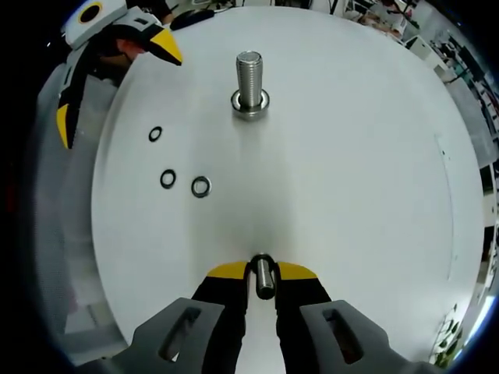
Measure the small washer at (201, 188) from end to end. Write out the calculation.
Actual size ≈ 1.9 cm
Edge pixels: (201, 176), (201, 197)
Size in pixels = 197 - 176 = 21 px
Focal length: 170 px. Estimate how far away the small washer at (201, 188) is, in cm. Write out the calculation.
Depth = focal length × actual size / size in pixels = 170 × 1.9 / 21 = 15.4 cm
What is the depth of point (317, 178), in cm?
14.2
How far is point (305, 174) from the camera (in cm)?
14.2
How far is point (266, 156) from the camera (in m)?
0.146
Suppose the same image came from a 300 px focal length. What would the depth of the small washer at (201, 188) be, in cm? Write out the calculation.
Depth = focal length × actual size / size in pixels = 300 × 1.9 / 21 = 27.1 cm
